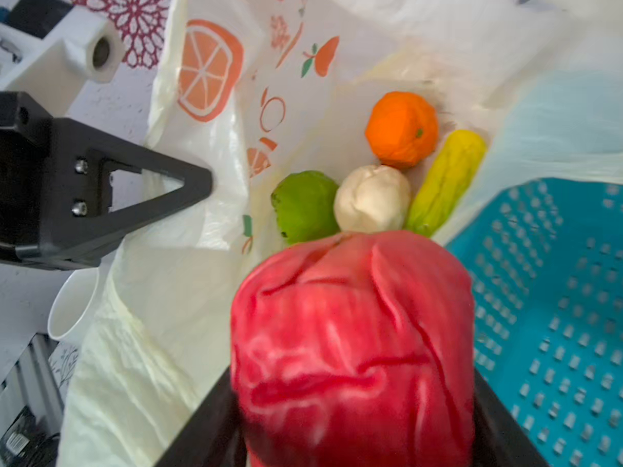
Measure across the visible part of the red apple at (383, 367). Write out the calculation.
Physical span ≈ 5.2 cm
Opposite edges: (231, 368), (473, 367)
Span in the image = √((473 - 231)² + (368 - 367)²) = 242 px
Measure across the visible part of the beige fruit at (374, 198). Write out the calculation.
Physical span ≈ 6.6 cm
Opposite edges: (333, 198), (410, 198)
Span in the image = 410 - 333 = 77 px
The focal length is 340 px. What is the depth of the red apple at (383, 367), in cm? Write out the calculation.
Distance from the camera = focal length × physical span / span in the image = 340 × 5.2 / 242 = 7.3 cm
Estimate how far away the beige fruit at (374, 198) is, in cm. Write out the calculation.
Distance from the camera = focal length × physical span / span in the image = 340 × 6.6 / 77 = 29.1 cm
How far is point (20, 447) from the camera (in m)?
0.409
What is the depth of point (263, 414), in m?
0.071
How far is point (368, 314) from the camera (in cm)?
7.2
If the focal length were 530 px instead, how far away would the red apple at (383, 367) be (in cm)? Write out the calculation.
Distance from the camera = focal length × physical span / span in the image = 530 × 5.2 / 242 = 11.4 cm
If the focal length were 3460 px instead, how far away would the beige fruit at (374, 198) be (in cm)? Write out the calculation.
Distance from the camera = focal length × physical span / span in the image = 3460 × 6.6 / 77 = 296.6 cm
